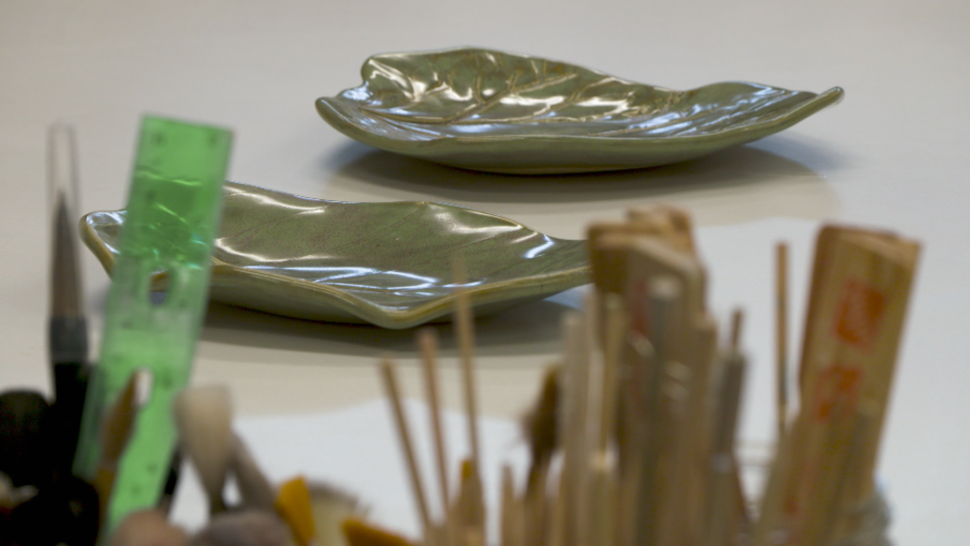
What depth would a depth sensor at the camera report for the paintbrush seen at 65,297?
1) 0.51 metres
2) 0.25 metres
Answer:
1
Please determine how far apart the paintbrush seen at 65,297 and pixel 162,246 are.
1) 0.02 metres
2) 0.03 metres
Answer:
2
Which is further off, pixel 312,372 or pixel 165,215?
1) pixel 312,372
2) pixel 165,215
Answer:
1
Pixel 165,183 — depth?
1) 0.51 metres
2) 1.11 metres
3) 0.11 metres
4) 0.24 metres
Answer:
1
